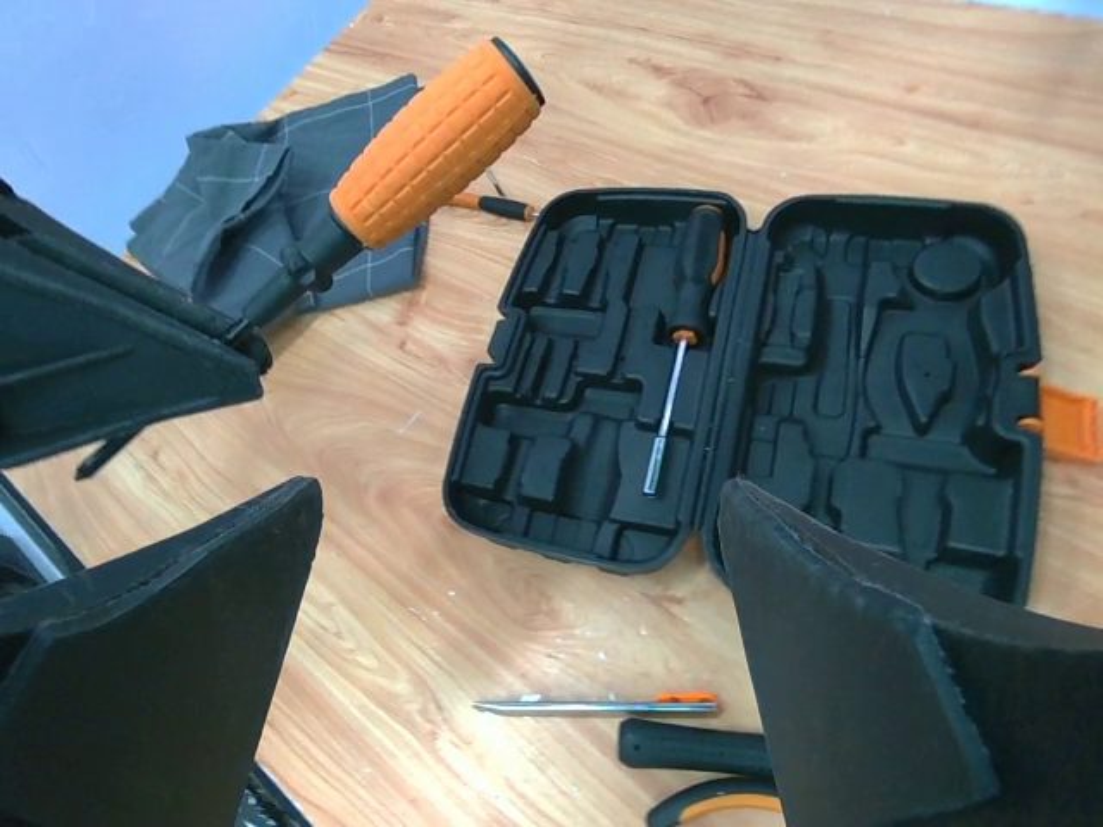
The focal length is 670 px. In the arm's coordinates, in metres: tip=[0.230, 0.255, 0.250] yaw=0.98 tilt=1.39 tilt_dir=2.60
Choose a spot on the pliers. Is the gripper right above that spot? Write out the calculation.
Pliers: at (648, 745)
Spot straight below the gripper: (648, 663)
Offset right in the picture ≈ 0.000 m
Offset up in the picture ≈ -0.040 m
Picture right, in the arm's axes = (cos(yaw), sin(yaw)) = (cos(0.98), sin(0.98)) = (0.557, 0.830)
Picture up, in the arm's axes = (-sin(yaw), cos(yaw)) = (-0.830, 0.557)
Move = offset right × picture right + offset up × picture up = 0.000 × (0.557, 0.830) + (-0.040) × (-0.830, 0.557) = (0.033, -0.022) m
Target = tip + move = (0.230, 0.255) + (0.033, -0.022) = (0.263, 0.233) m
Length of the move = √(0.033² + (-0.022)²) = 0.040 m
Lined up (within 0.02 m)? 0.040 ≥ 0.02, so no
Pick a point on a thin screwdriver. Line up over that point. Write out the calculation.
Thin screwdriver: at (702, 254)
Spot straight below the gripper: (648, 663)
Offset right in the picture ≈ 0.055 m
Offset up in the picture ≈ 0.232 m
Picture right, in the arm's axes = (cos(yaw), sin(yaw)) = (cos(0.98), sin(0.98)) = (0.557, 0.830)
Picture up, in the arm's axes = (-sin(yaw), cos(yaw)) = (-0.830, 0.557)
Move = offset right × picture right + offset up × picture up = 0.055 × (0.557, 0.830) + 0.232 × (-0.830, 0.557) = (-0.162, 0.175) m
Target = tip + move = (0.230, 0.255) + (-0.162, 0.175) = (0.068, 0.430) m
Length of the move = √((-0.162)² + 0.175²) = 0.238 m
Lined up before the move (within 0.02 m)? 0.238 ≥ 0.02, so no
